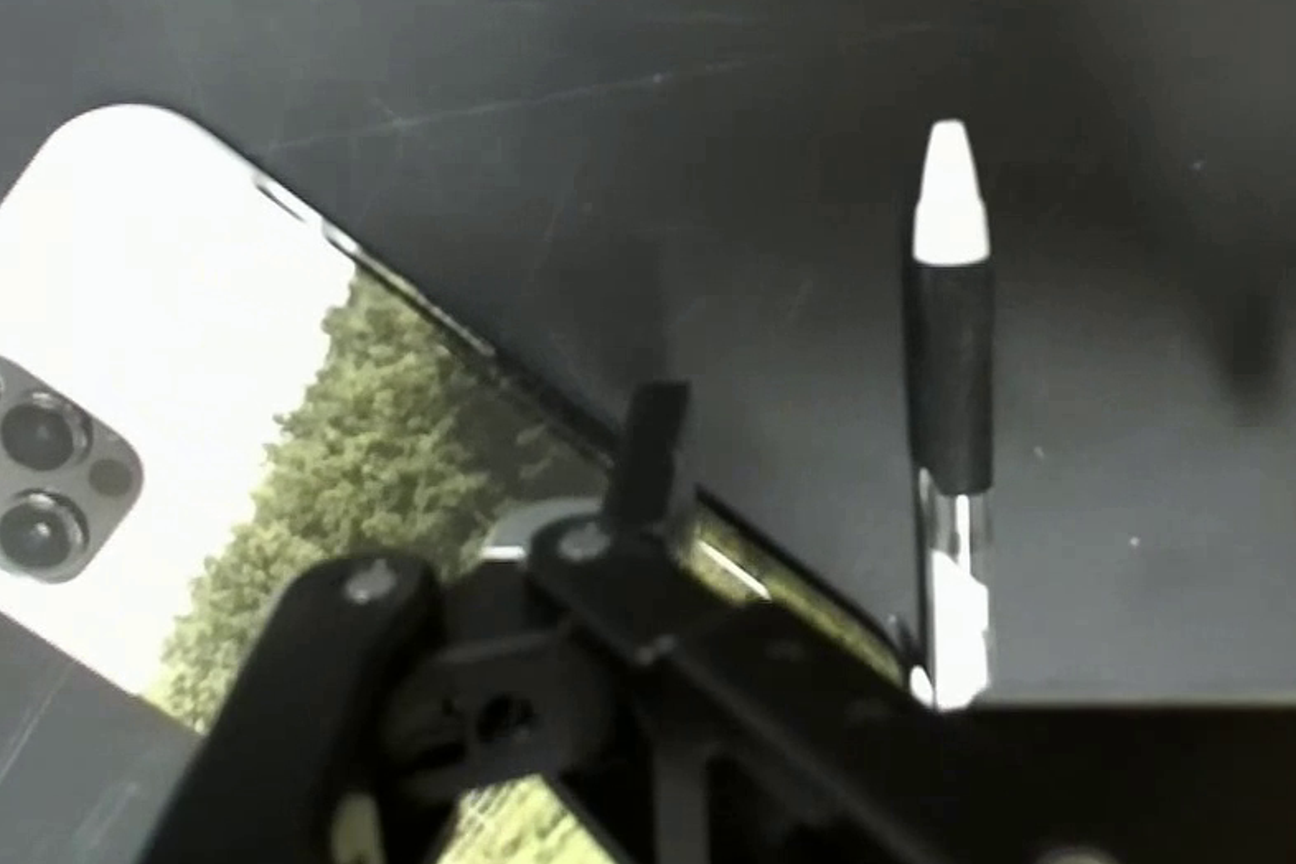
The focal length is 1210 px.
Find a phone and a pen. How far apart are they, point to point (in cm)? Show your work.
Phone: pixel (180, 411), depth: about 16.9 cm
Pen: pixel (950, 234), depth: about 16.9 cm
Gap across the image: about 11.0 cm
Depth gap = 16.9 - 16.9 = 0.0 cm
Straight-line distance = sqrt(gap across the image^2 + depth gap^2) = sqrt(11.0^2 + 0.0^2) = 11.0 cm
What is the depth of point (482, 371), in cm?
17.1
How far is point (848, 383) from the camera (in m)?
0.18
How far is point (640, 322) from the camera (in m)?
0.18
